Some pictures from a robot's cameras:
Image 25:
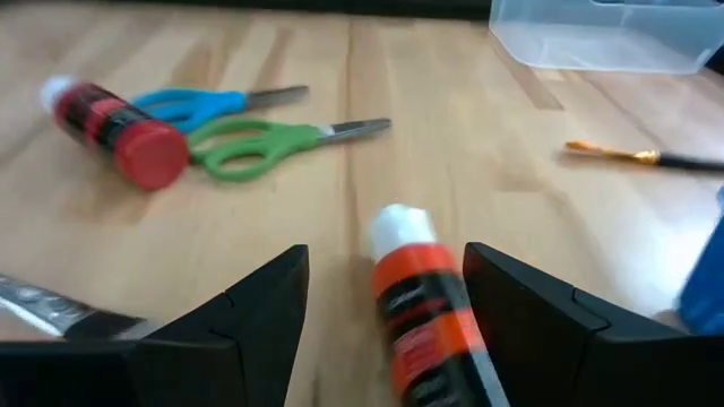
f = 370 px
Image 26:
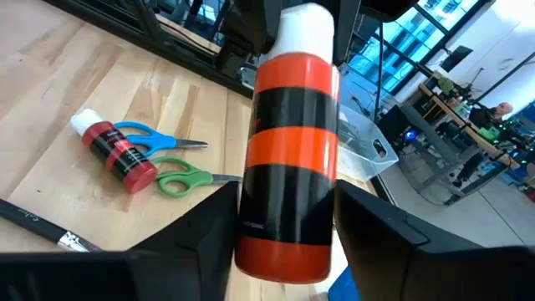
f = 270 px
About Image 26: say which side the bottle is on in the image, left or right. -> left
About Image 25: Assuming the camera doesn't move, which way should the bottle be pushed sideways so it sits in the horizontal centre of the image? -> right
